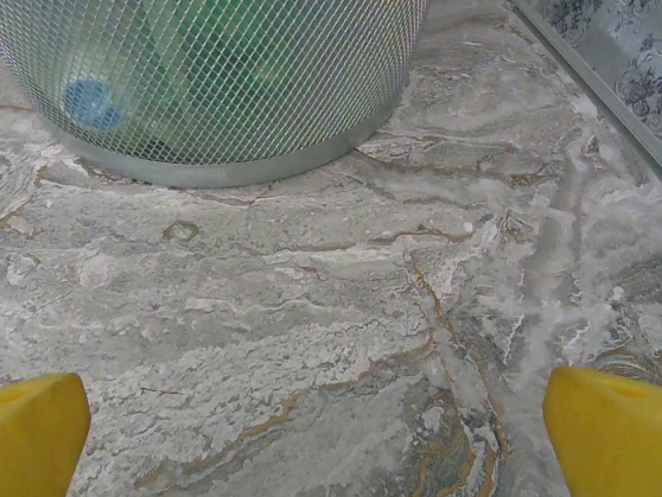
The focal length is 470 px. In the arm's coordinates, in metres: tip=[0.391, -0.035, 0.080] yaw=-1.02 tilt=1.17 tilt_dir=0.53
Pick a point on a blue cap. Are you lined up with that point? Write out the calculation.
Blue cap: at (89, 103)
Spot straight below the gripper: (309, 471)
Gap right in the picture ~ -0.090 m
Gap up in the picture ~ 0.125 m
Picture right, in the arm's axes = (cos(yaw), sin(yaw)) = (cos(-1.02), sin(-1.02)) = (0.523, -0.852)
Picture up, in the arm's axes = (-sin(yaw), cos(yaw)) = (0.852, 0.523)
Move = gap right * picture right + gap up * picture up = -0.090 * (0.523, -0.852) + 0.125 * (0.852, 0.523) = (0.059, 0.142) m
New position = tip + move = (0.391, -0.035) + (0.059, 0.142) = (0.450, 0.107) m
Distance to move = sqrt(0.059**2 + 0.142**2) = 0.154 m
Lined up (within 0.02 m)? 0.154 >= 0.02, so no
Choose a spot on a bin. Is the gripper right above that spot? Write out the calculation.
Bin: at (205, 40)
Spot straight below the gripper: (309, 471)
Gap right in the picture ~ -0.036 m
Gap up in the picture ~ 0.113 m
Picture right, in the arm's axes = (cos(yaw), sin(yaw)) = (cos(-1.02), sin(-1.02)) = (0.523, -0.852)
Picture up, in the arm's axes = (-sin(yaw), cos(yaw)) = (0.852, 0.523)
Move = gap right * picture right + gap up * picture up = -0.036 * (0.523, -0.852) + 0.113 * (0.852, 0.523) = (0.077, 0.090) m
New position = tip + move = (0.391, -0.035) + (0.077, 0.090) = (0.468, 0.055) m
Distance to move = sqrt(0.077**2 + 0.090**2) = 0.118 m
Lined up (within 0.02 m)? 0.118 >= 0.02, so no
